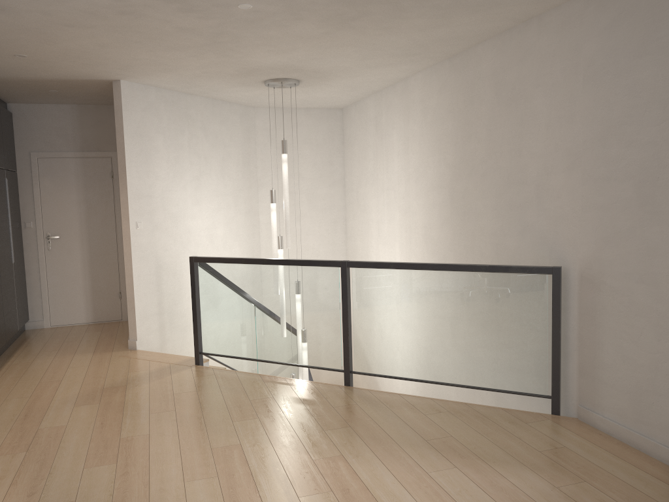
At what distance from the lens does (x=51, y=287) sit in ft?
23.3

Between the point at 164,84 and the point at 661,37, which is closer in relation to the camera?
the point at 661,37

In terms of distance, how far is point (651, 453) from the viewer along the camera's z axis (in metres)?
3.25

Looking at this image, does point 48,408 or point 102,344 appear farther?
point 102,344

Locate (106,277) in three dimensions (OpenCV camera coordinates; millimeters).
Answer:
(-2868, 332, 7276)

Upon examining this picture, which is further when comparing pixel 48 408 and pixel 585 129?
pixel 48 408

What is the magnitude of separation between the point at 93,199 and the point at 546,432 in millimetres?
5844

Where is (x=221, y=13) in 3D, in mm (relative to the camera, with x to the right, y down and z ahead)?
(-729, -1526, 3724)

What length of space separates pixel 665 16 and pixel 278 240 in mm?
4147

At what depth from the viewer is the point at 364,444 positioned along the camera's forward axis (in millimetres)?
3534

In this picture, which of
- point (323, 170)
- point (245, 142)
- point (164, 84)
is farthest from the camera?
point (323, 170)

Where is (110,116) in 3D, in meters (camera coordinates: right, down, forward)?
(-2.76, -1.65, 7.14)

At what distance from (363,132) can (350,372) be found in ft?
12.0

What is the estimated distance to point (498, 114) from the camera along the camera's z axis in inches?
177

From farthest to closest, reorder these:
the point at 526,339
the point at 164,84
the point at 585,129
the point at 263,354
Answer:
the point at 164,84
the point at 263,354
the point at 526,339
the point at 585,129

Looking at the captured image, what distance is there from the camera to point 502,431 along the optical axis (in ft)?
12.0

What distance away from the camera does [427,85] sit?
18.3ft

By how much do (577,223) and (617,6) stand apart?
1.29 meters

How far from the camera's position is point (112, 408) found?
14.0ft

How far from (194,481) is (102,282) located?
4741 mm

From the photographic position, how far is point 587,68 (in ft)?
11.7

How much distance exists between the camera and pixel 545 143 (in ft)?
13.1

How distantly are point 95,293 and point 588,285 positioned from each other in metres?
5.84
